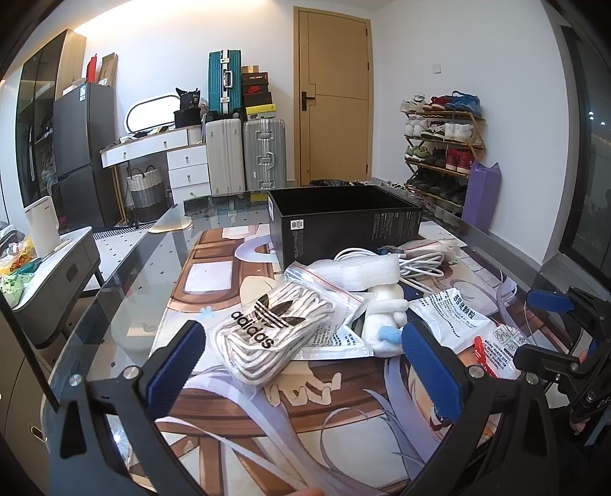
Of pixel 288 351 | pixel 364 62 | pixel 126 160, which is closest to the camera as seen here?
pixel 288 351

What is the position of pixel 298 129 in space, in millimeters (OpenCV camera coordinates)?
(-60, -1291, 2193)

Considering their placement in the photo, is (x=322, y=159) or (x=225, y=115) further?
(x=322, y=159)

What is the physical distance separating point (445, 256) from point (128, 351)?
0.341 m

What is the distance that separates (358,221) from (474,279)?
178 mm

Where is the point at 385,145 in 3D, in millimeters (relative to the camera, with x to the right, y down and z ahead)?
(898, -1199, 2289)

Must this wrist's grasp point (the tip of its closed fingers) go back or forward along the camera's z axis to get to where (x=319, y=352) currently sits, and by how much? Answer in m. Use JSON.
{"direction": "forward", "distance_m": 0.028}

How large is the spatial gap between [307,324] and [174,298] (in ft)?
0.509

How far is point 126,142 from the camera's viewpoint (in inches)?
52.88

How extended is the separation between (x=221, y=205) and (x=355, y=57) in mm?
2610

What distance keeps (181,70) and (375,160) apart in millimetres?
2349

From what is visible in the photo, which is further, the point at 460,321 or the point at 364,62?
the point at 364,62

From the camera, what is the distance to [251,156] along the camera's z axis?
1.753 meters

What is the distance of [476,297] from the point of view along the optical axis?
216 mm

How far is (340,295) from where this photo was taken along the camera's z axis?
0.640ft

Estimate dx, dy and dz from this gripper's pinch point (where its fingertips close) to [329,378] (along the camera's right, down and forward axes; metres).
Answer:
(0.018, 0.053, 0.018)

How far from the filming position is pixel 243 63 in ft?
5.478

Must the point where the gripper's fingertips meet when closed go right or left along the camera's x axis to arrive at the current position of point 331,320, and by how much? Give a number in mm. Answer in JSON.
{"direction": "right", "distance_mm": 21}

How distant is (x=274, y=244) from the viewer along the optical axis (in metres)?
0.303

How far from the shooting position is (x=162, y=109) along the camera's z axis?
1585mm

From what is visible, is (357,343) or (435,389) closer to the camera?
(435,389)

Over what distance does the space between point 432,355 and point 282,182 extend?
197.5cm

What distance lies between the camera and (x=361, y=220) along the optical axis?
0.245 metres

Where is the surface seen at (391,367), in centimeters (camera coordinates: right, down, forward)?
(6.5, 8.6, 15.2)

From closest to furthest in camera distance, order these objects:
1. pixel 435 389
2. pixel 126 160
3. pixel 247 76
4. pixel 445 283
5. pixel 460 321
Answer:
pixel 435 389 → pixel 460 321 → pixel 445 283 → pixel 126 160 → pixel 247 76

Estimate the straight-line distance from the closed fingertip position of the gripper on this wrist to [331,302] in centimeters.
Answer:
6.2

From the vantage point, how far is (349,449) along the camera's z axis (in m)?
0.099
